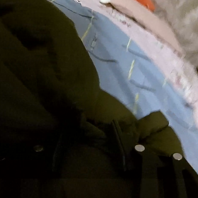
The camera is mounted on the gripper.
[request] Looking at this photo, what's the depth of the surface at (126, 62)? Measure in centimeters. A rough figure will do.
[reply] 34 cm
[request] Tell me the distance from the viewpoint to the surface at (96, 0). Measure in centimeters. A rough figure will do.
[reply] 58 cm
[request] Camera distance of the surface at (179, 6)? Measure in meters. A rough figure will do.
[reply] 0.79 m
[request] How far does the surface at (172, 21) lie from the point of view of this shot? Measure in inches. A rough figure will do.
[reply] 36 in
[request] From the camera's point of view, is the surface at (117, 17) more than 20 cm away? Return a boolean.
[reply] true
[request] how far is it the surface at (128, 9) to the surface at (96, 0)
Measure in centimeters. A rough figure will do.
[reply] 19 cm
